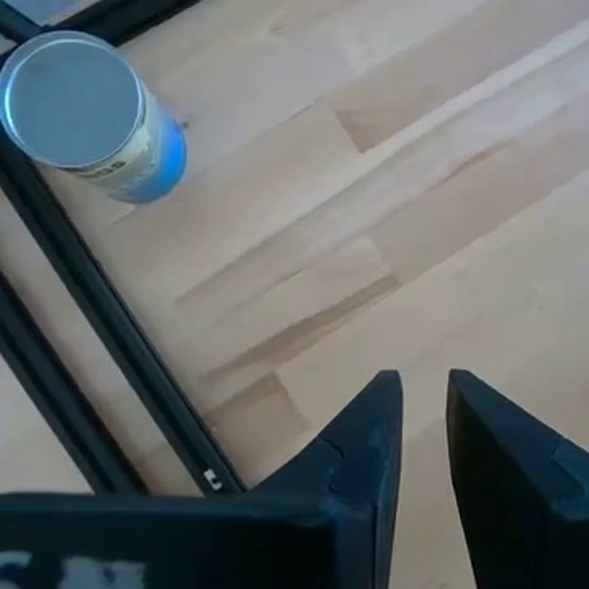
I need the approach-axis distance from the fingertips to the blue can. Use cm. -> 18.1 centimeters along the approach axis.
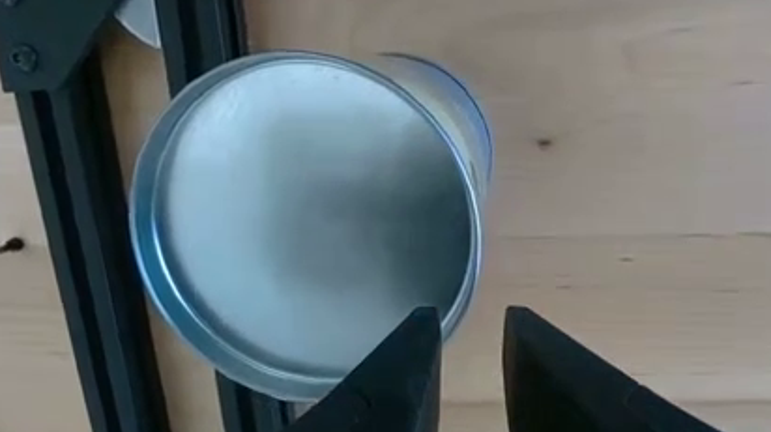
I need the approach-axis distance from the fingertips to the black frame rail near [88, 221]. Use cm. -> 10.0 centimeters along the approach axis.
